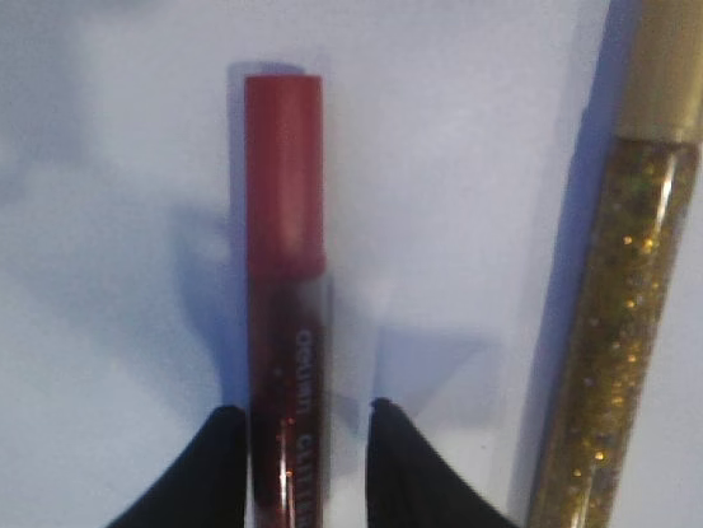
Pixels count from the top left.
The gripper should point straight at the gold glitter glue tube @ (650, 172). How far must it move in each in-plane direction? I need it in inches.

right by 2.2 inches, then up by 2.1 inches

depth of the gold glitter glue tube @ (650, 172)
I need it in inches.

4.1 inches

